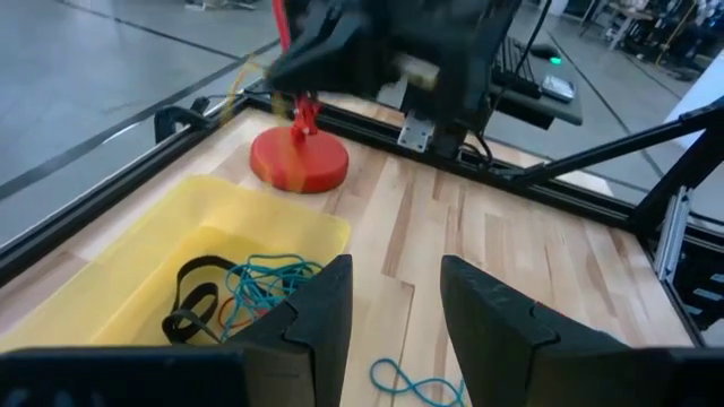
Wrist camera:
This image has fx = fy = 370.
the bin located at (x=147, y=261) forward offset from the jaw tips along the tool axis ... 22.3 centimeters
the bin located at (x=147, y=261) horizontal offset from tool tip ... left: 22.6 centimeters
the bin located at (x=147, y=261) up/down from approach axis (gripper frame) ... down: 11.8 centimeters
